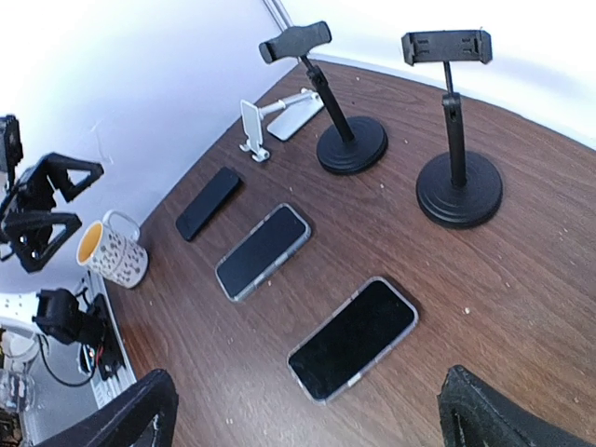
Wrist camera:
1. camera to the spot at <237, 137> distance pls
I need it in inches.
24.8 in from the camera.
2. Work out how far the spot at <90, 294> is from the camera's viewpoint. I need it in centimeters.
Around 60.6 cm.
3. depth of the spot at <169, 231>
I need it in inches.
Maybe 22.7 in.
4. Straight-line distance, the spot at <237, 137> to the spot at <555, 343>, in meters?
approx 0.632 m
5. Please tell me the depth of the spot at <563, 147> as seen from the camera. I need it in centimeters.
Around 31.9 cm.
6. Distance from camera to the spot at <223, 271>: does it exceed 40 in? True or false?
false
